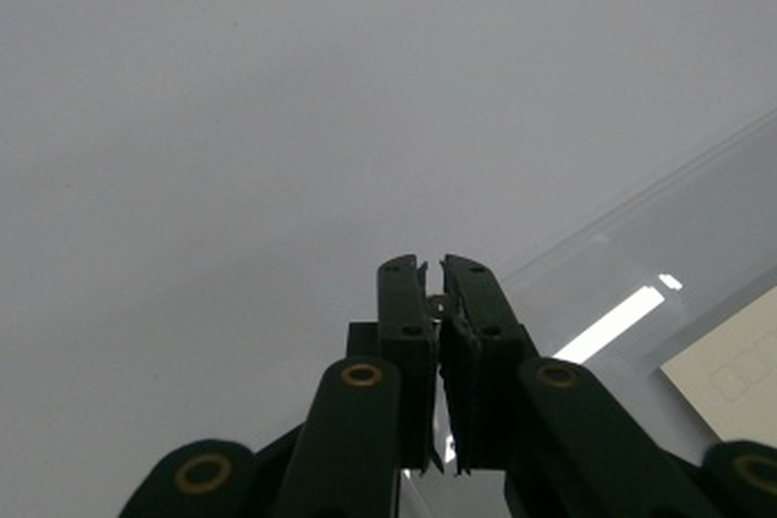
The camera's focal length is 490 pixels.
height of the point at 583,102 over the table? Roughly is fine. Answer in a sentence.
Measured up from the table, the point at 583,102 is at 0 inches.

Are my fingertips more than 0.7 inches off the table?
Yes.

